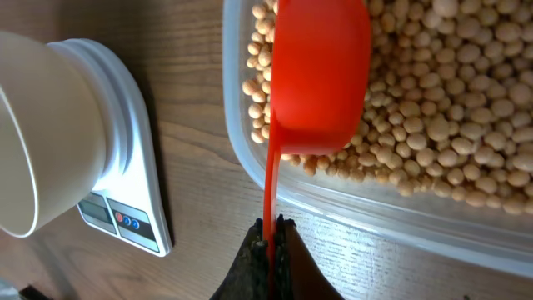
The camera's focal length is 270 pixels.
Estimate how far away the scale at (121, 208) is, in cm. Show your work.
Physical size ≈ 21.8 cm
Edge pixels: (90, 40), (127, 243)
Size in the image = √((127 - 90)² + (243 - 40)²) = 206 px
Depth = focal length · physical size / size in the image = 270 · 21.8 / 206 = 28.6 cm
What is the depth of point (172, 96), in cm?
23.4
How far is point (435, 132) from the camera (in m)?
0.106
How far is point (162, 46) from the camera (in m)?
0.224
